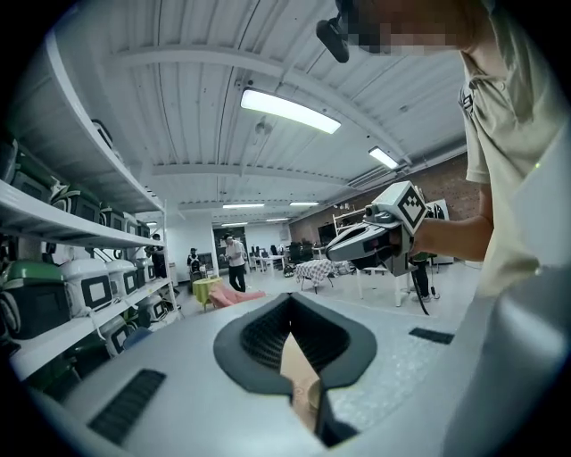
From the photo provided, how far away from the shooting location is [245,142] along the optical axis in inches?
76.22

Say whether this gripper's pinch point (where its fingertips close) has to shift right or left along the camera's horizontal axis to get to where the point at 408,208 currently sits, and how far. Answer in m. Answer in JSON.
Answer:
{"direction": "right", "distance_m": 0.183}

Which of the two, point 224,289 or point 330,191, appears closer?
point 224,289

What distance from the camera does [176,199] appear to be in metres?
3.198

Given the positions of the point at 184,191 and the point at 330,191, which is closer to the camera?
the point at 184,191

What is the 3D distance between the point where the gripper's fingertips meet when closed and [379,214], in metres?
0.207

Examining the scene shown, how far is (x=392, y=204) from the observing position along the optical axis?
0.580ft

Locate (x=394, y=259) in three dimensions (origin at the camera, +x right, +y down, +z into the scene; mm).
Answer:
(198, 60, 203)

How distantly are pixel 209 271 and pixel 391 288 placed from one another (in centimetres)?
536.3

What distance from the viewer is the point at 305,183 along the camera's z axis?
391.3 centimetres

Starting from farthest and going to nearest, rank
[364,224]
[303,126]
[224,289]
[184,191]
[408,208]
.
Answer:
[184,191], [303,126], [224,289], [364,224], [408,208]

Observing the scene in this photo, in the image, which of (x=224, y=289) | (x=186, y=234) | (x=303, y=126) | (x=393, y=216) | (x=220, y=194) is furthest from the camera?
(x=186, y=234)

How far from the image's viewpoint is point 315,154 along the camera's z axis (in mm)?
2581

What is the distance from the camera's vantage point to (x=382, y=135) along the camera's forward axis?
5.621 feet

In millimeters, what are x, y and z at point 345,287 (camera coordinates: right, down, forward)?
(1361, 1399, 2772)

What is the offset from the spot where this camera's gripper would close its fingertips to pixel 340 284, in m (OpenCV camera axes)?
(1.342, 1.381, 2.955)

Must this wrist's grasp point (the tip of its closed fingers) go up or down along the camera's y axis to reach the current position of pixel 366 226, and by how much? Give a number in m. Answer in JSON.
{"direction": "up", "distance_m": 0.054}

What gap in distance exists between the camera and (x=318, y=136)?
6.663ft

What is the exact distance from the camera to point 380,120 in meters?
1.610

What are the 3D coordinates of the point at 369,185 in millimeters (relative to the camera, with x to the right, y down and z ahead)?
(2785, -1378, 3960)

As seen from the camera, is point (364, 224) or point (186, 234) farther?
point (186, 234)

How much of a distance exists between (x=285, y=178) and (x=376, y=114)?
84.91 inches

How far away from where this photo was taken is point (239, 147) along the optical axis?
6.677ft

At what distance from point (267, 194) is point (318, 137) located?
2579mm

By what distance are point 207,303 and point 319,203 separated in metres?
4.688

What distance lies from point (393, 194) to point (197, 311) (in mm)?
3607

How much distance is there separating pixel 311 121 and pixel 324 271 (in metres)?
2.778
